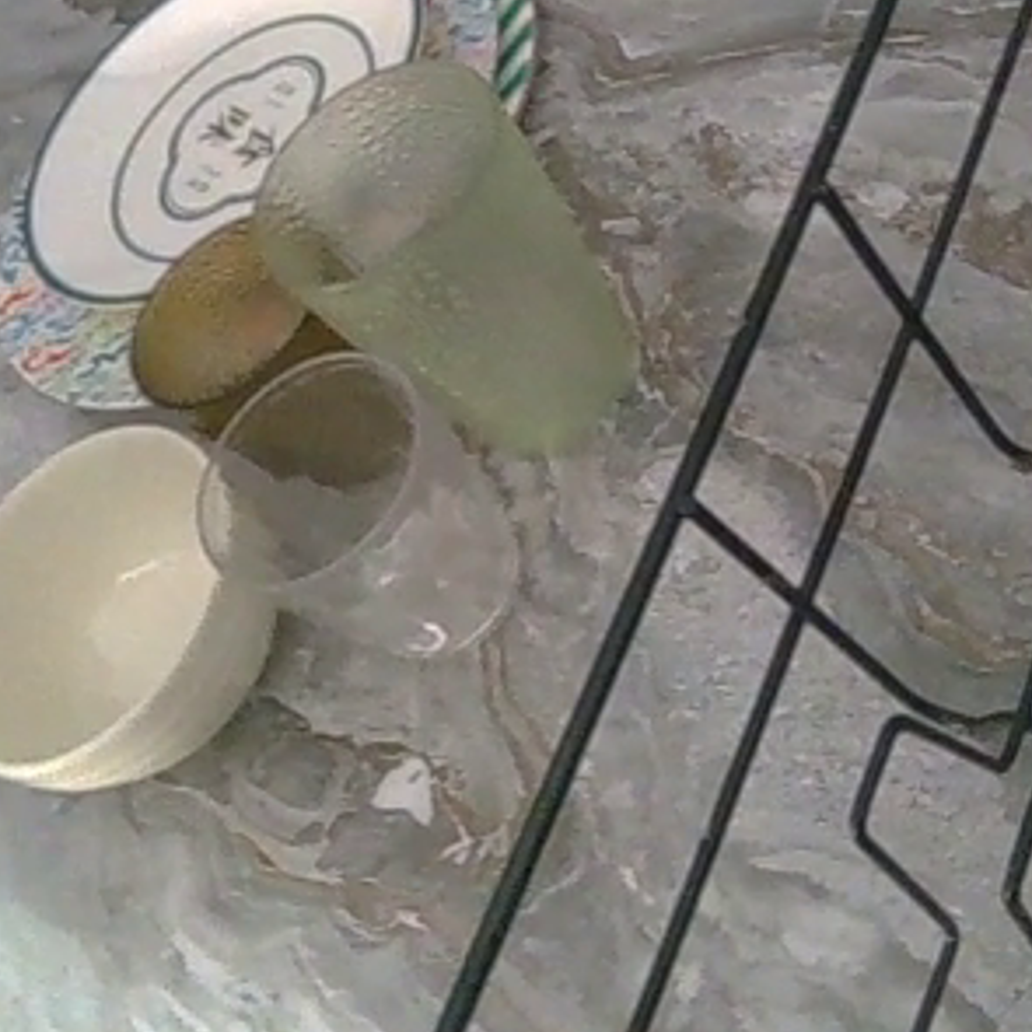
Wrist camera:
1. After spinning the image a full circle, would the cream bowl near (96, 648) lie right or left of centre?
left
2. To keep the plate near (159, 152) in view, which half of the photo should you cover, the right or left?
right
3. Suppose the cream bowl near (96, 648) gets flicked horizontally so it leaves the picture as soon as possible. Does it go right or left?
left
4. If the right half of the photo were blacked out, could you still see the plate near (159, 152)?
yes
